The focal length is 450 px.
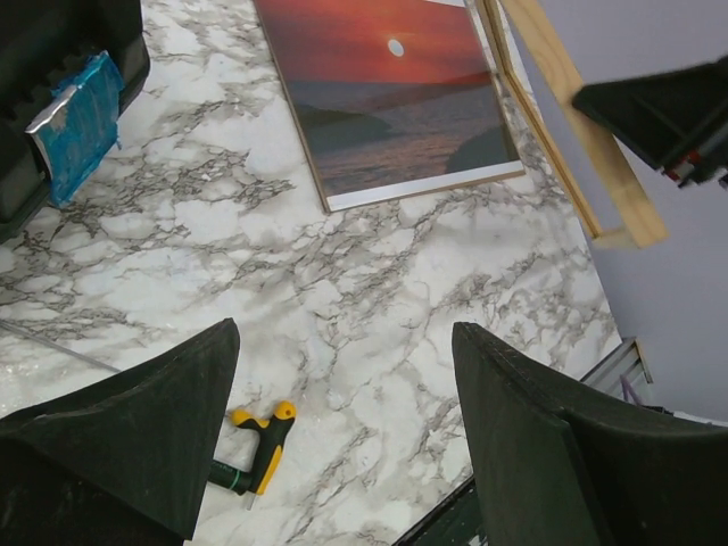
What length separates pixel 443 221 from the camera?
1.932 feet

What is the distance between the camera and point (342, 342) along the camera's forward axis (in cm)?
46.0

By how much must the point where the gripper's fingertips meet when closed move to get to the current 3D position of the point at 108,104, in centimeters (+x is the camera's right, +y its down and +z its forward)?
(-14.6, -12.2, 11.1)

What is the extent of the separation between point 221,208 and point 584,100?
312 mm

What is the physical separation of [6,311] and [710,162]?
0.466m

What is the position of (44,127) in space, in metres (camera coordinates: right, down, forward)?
(-0.159, -0.074, 0.218)

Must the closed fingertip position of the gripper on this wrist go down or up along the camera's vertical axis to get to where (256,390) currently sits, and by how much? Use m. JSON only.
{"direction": "down", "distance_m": 0.082}

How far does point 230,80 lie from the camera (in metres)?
0.448

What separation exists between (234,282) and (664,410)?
820mm

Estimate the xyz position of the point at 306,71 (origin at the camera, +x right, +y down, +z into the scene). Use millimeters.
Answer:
(-69, -236, 505)

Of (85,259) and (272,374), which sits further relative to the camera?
(272,374)

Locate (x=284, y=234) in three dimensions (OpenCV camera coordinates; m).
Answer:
(-0.082, -0.044, 0.447)

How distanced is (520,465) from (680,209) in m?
0.795

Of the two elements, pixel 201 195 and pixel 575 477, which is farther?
pixel 201 195

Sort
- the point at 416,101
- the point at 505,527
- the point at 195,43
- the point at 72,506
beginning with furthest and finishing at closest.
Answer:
the point at 416,101 > the point at 195,43 > the point at 505,527 > the point at 72,506

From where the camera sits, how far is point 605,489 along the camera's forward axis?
60mm

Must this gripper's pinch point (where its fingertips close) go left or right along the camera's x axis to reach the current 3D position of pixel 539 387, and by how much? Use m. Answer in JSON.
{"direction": "right", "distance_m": 0.041}

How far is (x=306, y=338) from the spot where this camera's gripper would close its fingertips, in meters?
0.296

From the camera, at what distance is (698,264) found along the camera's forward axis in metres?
0.713

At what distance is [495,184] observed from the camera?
675mm

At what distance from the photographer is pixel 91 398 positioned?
0.274 ft

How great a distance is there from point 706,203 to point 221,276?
725 mm

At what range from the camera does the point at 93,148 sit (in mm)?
272

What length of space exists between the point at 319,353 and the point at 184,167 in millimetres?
214

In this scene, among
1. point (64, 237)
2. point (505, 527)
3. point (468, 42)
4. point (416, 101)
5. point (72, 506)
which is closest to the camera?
point (72, 506)

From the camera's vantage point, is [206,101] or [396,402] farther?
[396,402]

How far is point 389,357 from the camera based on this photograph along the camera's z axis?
491 millimetres
